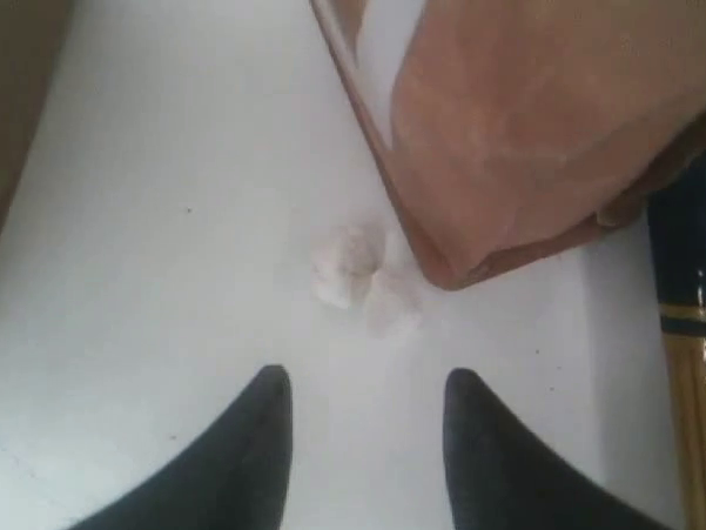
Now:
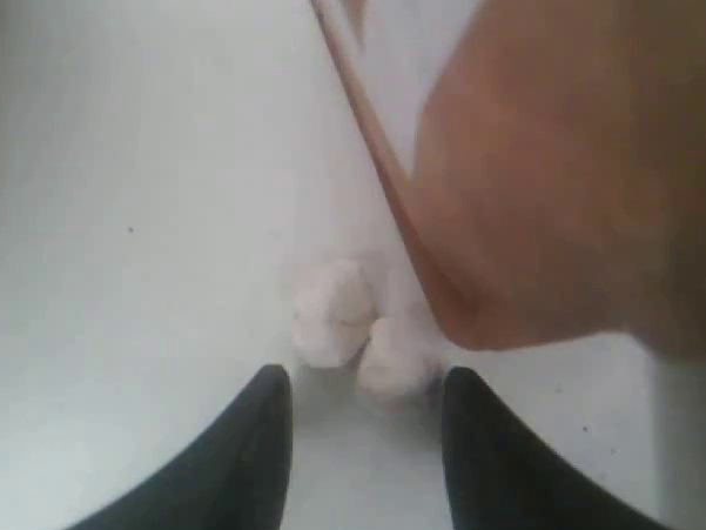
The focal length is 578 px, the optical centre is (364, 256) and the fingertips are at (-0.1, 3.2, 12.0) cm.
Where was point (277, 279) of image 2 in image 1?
[300, 244]
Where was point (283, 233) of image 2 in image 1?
[303, 208]
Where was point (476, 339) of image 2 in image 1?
[452, 281]
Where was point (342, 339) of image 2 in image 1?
[351, 286]
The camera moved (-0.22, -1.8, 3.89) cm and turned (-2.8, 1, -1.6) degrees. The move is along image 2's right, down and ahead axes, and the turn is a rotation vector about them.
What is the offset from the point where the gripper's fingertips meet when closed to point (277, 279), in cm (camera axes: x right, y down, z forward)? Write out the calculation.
Match in image 1: (300, 244)
Lens distortion: small
Corrected for the turn = (300, 244) rotated by (2.8, -1, 1.6) degrees = (290, 214)
Shift in y = 214 − 279 = -65 px
Pixels from centre = 214 − 256 = -42 px
Depth = (focal length × move down − pixels from centre × move ahead) ÷ shift = (578 × (-1.8) − (-42) × 3.89) ÷ (-65) = (-1040.4 − (-163.38)) ÷ (-65) = -877.02 ÷ (-65) = 13.5 cm
Right of the camera = (x − centre x) × depth ÷ focal length = (277 − 364) × 13.5 ÷ 578 = -2.0 cm
Down from the camera = (y − centre y) × depth ÷ focal length = (279 − 256) × 13.5 ÷ 578 = 0.5 cm
Offset = (right, down, depth) − fingertips = (-2.0, 0.5, 13.5) − (-0.1, 3.2, 12.0) = (-1.9, -2.7, 1.5) cm
Between the fingers? no
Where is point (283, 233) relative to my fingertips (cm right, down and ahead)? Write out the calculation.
Match in image 1: (303, 208)
Lens distortion: small
Corrected for the turn = (303, 208) rotated by (2.8, -1, 1.6) degrees = (294, 177)
Shift in y = 177 − 233 = -56 px
Pixels from centre = 177 − 256 = -79 px
Depth = (focal length × move down − pixels from centre × move ahead) ÷ shift = (578 × (-1.8) − (-79) × 3.89) ÷ (-56) = (-1040.4 − (-307.31)) ÷ (-56) = -733.09 ÷ (-56) = 13.1 cm
Right of the camera = (x − centre x) × depth ÷ focal length = (283 − 364) × 13.1 ÷ 578 = -1.8 cm
Down from the camera = (y − centre y) × depth ÷ focal length = (233 − 256) × 13.1 ÷ 578 = -0.5 cm
Offset = (right, down, depth) − fingertips = (-1.8, -0.5, 13.1) − (-0.1, 3.2, 12.0) = (-1.7, -3.7, 1.1) cm
Between the fingers? no
